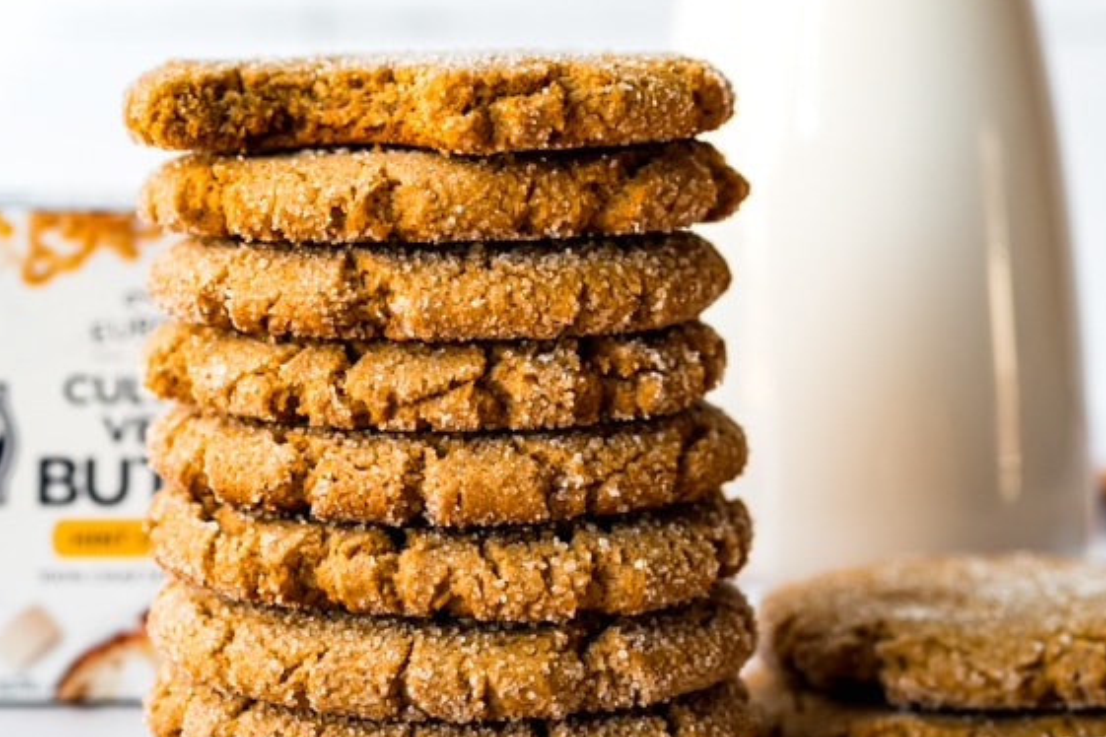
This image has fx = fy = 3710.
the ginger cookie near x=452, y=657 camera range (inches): 17.4
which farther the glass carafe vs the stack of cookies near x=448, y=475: glass carafe
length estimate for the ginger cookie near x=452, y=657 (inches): 2.8
